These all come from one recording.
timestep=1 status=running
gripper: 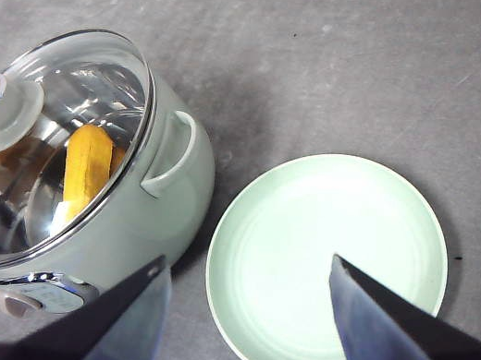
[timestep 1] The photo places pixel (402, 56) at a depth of 44.2 centimetres.
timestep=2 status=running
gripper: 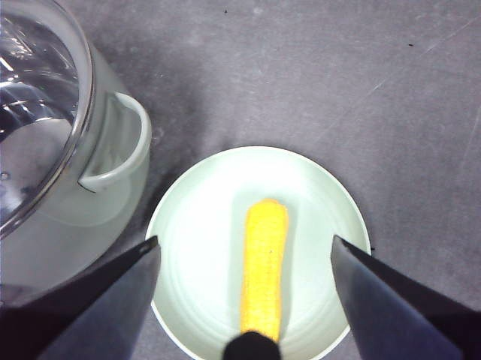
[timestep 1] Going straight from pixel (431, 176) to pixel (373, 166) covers 5.2 centimetres.
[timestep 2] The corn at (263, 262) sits 28.2 centimetres from the camera.
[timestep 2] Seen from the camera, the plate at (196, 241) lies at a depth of 32.6 centimetres.
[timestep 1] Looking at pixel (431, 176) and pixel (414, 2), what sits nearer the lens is pixel (431, 176).
